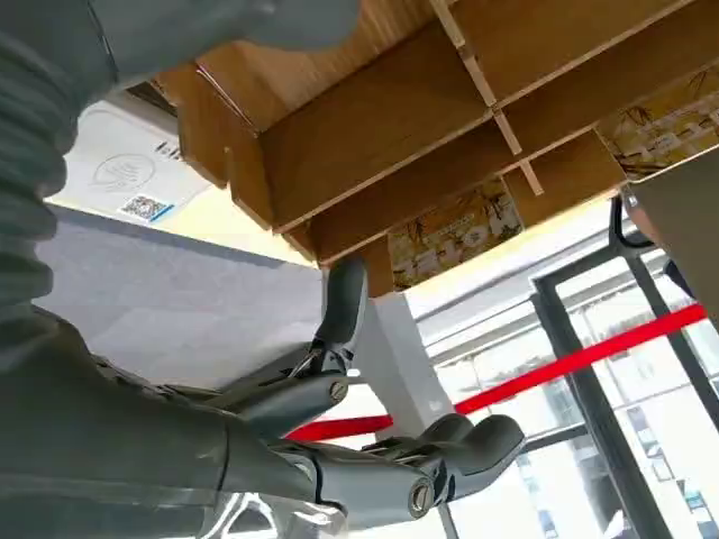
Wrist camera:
### Which is closer to the camera if you compare the box near [402, 124] and pixel [163, 170]? Write "missing" for anything that's not in the picture.
box near [402, 124]

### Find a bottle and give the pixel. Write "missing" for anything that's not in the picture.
missing

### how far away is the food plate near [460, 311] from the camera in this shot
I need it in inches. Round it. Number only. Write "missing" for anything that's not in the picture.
missing

